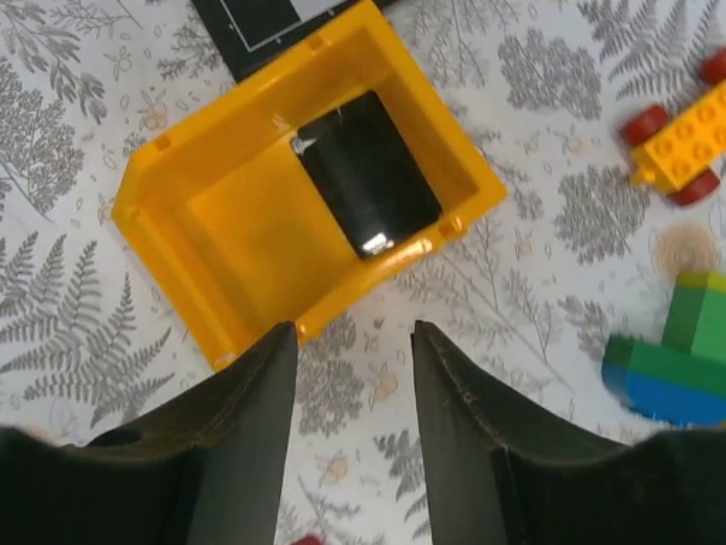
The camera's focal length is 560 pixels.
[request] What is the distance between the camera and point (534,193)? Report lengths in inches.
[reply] It's roughly 13.5 in from the lens.
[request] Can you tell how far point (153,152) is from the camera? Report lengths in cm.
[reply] The depth is 26.4 cm.
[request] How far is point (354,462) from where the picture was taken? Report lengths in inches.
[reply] It's about 13.4 in away.
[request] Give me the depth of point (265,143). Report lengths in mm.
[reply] 330 mm.
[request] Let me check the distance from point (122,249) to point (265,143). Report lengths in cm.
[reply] Estimated: 11.1 cm.
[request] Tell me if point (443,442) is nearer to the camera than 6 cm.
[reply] no
